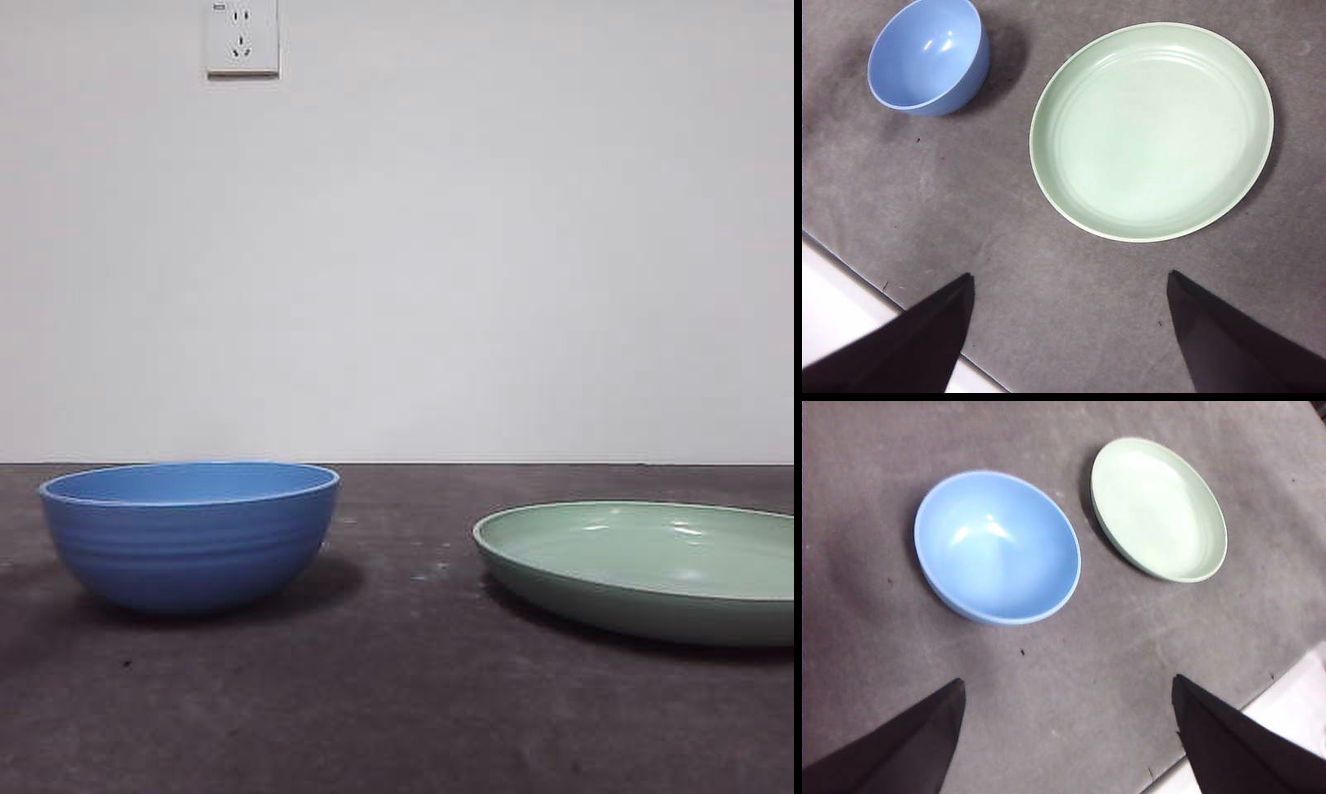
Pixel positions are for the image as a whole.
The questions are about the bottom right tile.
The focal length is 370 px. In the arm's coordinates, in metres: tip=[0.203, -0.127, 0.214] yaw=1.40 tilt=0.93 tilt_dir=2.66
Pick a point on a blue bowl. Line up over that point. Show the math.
Blue bowl: pixel (997, 545)
Where the gripper would land: (972, 754)
Offset right in the image ≈ -0.004 m
Offset up in the image ≈ 0.180 m
Image right, in the arm's axes = (cos(yaw), sin(yaw)) = (cos(1.40), sin(1.40)) = (0.170, 0.985)
Image up, in the arm's axes = (-sin(yaw), cos(yaw)) = (-0.985, 0.170)
Move = offset right × image right + offset up × image up = -0.004 × (0.170, 0.985) + 0.180 × (-0.985, 0.170) = (-0.178, 0.027) m
New position = tip + move = (0.203, -0.127) + (-0.178, 0.027) = (0.025, -0.100) m
Distance to move = √((-0.178)² + 0.027²) = 0.180 m
Lined up already (within 0.02 m)? 0.180 ≥ 0.02, so no
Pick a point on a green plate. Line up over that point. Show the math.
Green plate: pixel (1158, 507)
Where the gripper would land: (972, 754)
Offset right in the image ≈ 0.200 m
Offset up in the image ≈ 0.307 m
Image right, in the arm's axes = (cos(yaw), sin(yaw)) = (cos(1.40), sin(1.40)) = (0.170, 0.985)
Image up, in the arm's axes = (-sin(yaw), cos(yaw)) = (-0.985, 0.170)
Move = offset right × image right + offset up × image up = 0.200 × (0.170, 0.985) + 0.307 × (-0.985, 0.170) = (-0.268, 0.249) m
New position = tip + move = (0.203, -0.127) + (-0.268, 0.249) = (-0.065, 0.122) m
Distance to move = √((-0.268)² + 0.249²) = 0.366 m
Lined up already (within 0.02 m)? 0.366 ≥ 0.02, so no
